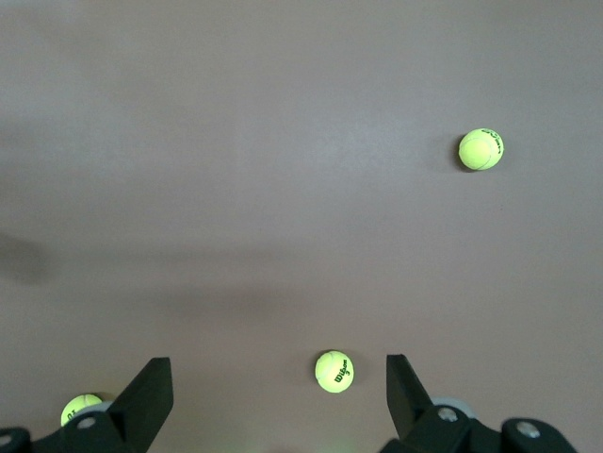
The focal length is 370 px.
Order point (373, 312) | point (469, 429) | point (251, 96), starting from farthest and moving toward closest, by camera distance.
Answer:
point (373, 312), point (251, 96), point (469, 429)

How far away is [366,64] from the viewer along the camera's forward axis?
2.004 ft

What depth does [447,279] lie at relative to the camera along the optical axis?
2.141 feet

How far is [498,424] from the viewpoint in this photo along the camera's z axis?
684 mm

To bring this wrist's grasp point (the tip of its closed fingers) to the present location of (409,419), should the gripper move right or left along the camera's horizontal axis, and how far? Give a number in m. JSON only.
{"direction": "right", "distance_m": 0.045}

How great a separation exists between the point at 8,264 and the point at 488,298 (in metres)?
0.873

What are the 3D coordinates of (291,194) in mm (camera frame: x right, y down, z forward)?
(-21, -58, 638)

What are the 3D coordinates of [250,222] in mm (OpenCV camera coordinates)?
(-95, -10, 644)

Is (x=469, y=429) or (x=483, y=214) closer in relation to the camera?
(x=469, y=429)

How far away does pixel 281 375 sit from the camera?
0.678 meters

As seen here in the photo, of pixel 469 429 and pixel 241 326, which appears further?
pixel 241 326

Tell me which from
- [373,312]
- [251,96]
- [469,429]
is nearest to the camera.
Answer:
[469,429]

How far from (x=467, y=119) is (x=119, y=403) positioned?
654 mm

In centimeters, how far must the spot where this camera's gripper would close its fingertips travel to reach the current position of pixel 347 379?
50.3

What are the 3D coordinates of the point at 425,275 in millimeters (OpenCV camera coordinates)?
(218, 84, 652)

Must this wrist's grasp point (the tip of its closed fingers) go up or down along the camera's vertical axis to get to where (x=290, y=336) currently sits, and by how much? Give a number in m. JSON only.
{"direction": "down", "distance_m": 0.139}

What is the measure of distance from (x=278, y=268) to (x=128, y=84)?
408 millimetres

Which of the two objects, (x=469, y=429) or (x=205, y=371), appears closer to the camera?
(x=469, y=429)

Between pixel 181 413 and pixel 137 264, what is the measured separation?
0.298 meters

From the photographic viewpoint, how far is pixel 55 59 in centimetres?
61.5

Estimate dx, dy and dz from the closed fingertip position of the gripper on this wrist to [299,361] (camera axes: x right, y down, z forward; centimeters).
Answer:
(0.2, 18.8, 51.1)

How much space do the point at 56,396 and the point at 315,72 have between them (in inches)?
30.19

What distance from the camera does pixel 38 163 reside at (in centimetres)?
63.6

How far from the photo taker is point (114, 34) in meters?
0.610

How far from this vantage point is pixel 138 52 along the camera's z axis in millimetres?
613

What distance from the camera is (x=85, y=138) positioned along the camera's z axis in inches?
24.81

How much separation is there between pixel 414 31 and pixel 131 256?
2.049ft
